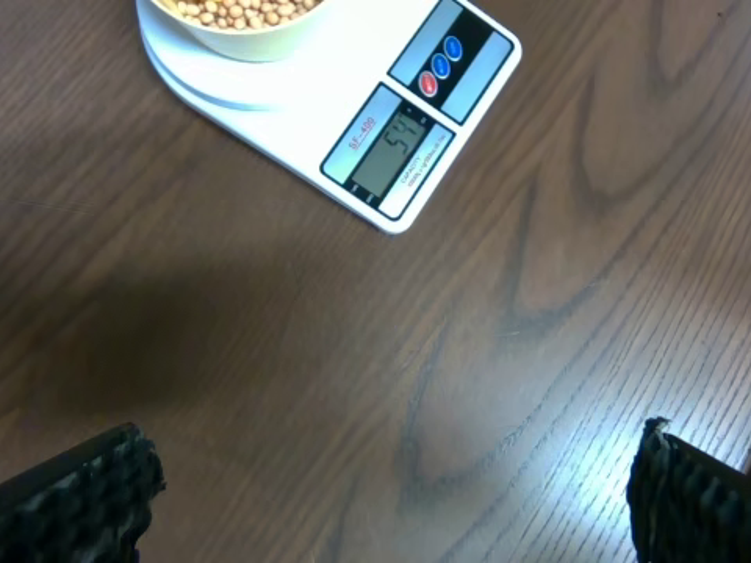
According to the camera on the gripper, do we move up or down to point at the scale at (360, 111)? up
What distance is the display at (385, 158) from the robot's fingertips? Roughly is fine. approx. 0.23 m
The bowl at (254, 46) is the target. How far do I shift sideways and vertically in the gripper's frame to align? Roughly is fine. left by 0.07 m / up by 0.07 m
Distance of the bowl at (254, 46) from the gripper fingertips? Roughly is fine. approx. 0.23 m
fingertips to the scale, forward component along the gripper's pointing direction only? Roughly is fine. approx. 0.24 m
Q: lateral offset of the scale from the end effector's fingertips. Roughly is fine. left by 0.02 m
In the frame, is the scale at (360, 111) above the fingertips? yes
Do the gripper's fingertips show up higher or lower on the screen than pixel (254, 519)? higher
